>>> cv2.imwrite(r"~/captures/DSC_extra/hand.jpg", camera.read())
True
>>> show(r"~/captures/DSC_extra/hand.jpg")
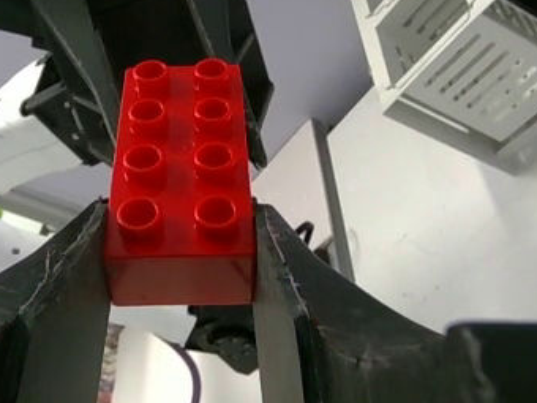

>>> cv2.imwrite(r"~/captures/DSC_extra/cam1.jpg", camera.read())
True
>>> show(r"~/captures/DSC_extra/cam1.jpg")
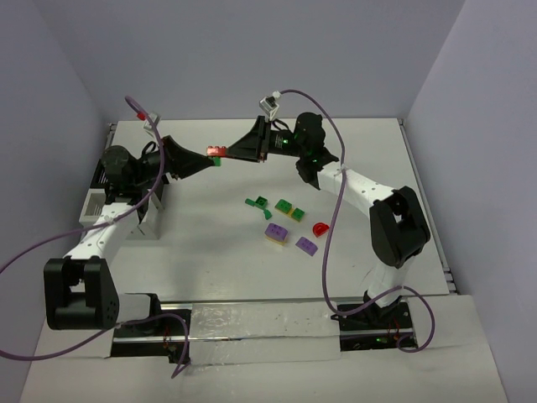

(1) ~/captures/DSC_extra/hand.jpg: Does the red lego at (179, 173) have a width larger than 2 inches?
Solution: no
